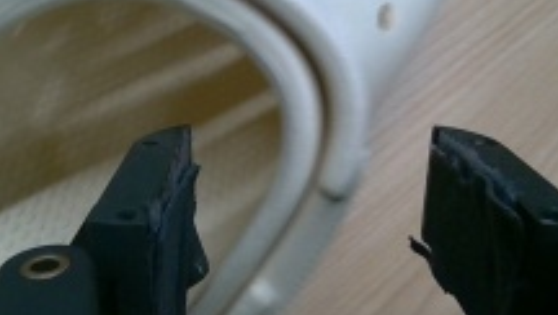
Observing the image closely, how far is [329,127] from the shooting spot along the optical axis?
0.112 m

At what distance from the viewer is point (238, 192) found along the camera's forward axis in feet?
0.599

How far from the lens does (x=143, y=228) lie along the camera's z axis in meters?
0.071

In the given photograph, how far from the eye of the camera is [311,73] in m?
0.099

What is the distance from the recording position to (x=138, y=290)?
0.072m

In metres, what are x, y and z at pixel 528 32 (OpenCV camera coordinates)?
(0.103, -0.052, 0.236)

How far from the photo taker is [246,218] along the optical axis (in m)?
0.180

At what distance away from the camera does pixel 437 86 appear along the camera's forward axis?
0.216 meters

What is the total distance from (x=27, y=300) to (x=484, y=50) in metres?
0.206

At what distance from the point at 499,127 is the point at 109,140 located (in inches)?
5.66

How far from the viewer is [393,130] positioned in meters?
0.205

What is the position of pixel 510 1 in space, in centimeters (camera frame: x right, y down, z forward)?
(9.7, -6.6, 23.9)

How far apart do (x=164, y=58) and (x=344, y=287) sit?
0.095 meters

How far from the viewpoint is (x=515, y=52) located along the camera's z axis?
0.757 feet

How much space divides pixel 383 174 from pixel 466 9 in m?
0.085

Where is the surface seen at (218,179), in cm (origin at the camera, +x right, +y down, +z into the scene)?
(-2.0, 0.7, 18.2)
